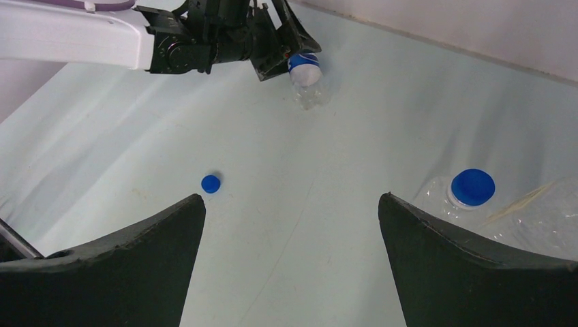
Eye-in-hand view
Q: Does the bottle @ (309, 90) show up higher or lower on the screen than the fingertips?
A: In the picture, the bottle @ (309, 90) appears higher than the fingertips.
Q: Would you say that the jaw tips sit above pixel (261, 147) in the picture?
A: No.
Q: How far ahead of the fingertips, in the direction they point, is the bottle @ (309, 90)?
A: In the gripper's forward direction, the gap from the tips to the bottle @ (309, 90) measures 379 mm.
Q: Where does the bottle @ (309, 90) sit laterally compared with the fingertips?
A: Relative to the jaws, the side-to-side position of the bottle @ (309, 90) is 35 mm to the right.
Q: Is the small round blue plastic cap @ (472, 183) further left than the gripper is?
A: no
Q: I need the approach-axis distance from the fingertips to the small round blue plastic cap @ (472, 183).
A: For the fingertips to be even with the small round blue plastic cap @ (472, 183), the arm must advance 59 mm.
